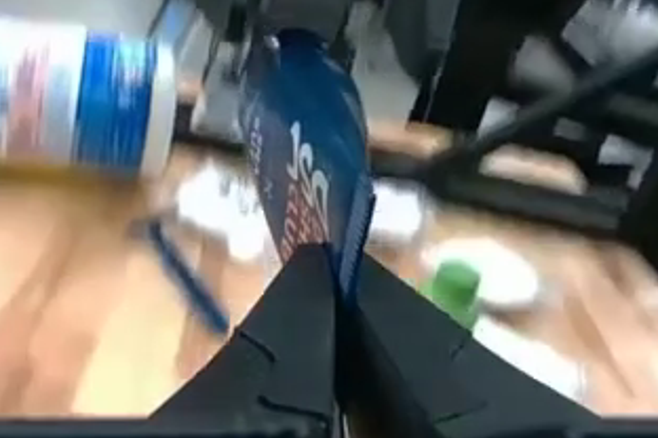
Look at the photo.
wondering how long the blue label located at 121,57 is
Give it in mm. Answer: 97 mm
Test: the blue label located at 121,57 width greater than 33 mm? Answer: Yep
